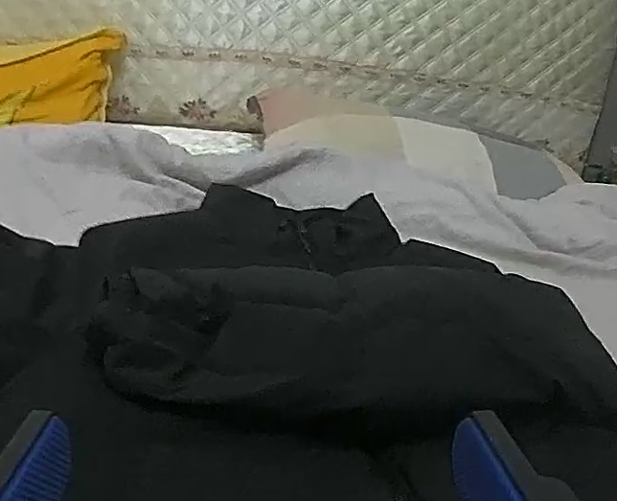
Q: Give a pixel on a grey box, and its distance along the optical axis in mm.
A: I can't spot any grey box.
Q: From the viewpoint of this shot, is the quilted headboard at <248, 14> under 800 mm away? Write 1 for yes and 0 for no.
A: 0
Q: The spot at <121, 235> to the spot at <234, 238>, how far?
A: Around 111 mm
